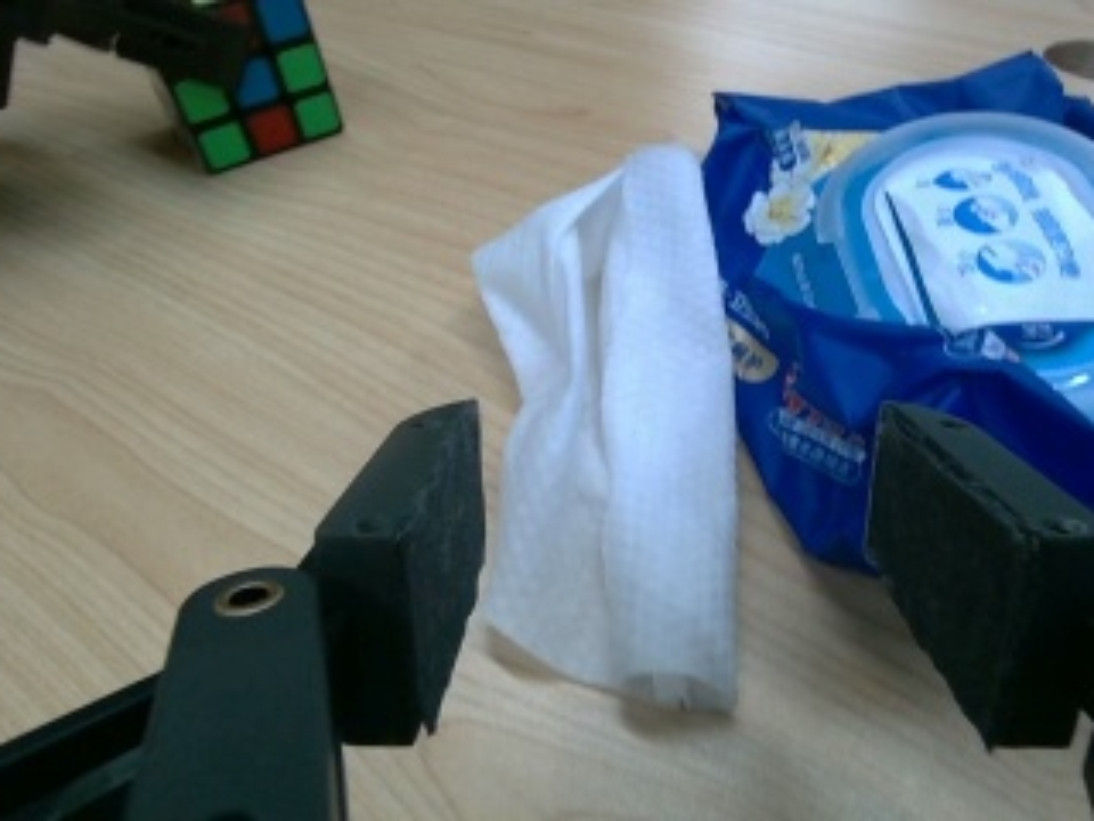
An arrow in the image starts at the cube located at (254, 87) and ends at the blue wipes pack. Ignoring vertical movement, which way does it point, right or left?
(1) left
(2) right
(2) right

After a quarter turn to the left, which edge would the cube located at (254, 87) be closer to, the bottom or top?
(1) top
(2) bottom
(2) bottom

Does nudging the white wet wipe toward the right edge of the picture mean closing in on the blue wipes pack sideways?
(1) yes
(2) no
(1) yes

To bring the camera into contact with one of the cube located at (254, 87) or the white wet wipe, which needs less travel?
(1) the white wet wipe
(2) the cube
(1) the white wet wipe

